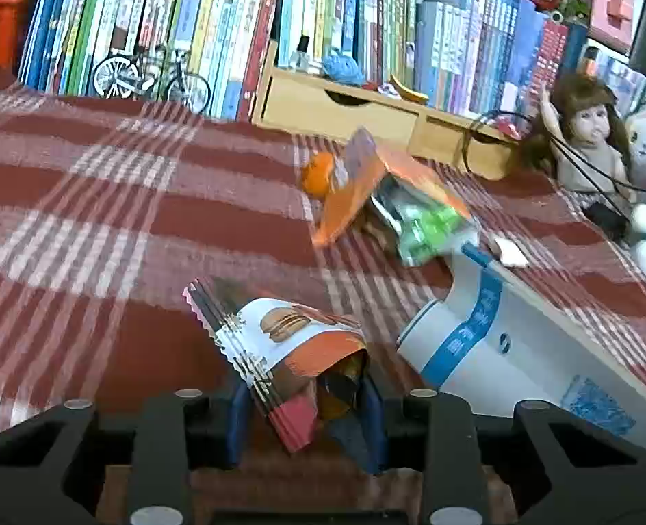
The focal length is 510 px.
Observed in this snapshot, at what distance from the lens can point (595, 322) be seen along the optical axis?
39.8 centimetres

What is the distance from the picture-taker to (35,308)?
227mm

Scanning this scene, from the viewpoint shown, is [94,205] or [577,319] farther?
[577,319]

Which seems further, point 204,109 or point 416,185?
point 204,109

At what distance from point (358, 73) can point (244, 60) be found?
17.4 cm

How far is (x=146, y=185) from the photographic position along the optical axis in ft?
1.299

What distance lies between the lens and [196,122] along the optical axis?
623 millimetres

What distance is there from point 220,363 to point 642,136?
0.785m

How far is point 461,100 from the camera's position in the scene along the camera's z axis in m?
0.788

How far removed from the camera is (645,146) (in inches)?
27.53

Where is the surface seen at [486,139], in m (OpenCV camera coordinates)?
(0.277, -0.206, 0.813)

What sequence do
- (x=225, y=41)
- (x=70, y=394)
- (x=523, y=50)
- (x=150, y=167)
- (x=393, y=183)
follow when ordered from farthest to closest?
(x=523, y=50) > (x=225, y=41) > (x=150, y=167) > (x=393, y=183) > (x=70, y=394)

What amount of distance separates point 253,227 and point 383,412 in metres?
0.295

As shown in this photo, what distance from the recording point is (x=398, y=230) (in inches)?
14.59

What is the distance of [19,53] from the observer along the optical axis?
23.67 inches

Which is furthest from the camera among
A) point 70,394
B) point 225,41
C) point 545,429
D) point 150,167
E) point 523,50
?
point 523,50

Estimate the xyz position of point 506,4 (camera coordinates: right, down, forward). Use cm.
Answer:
(30.9, -42.8, 73.7)

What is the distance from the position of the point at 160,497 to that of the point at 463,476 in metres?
0.045

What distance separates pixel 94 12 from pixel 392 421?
73.7 cm

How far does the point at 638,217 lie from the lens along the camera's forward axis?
59.6cm

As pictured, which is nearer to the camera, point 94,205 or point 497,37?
point 94,205

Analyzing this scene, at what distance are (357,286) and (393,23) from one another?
0.584m

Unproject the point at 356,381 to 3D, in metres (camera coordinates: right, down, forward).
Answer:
(0.009, 0.030, 0.126)
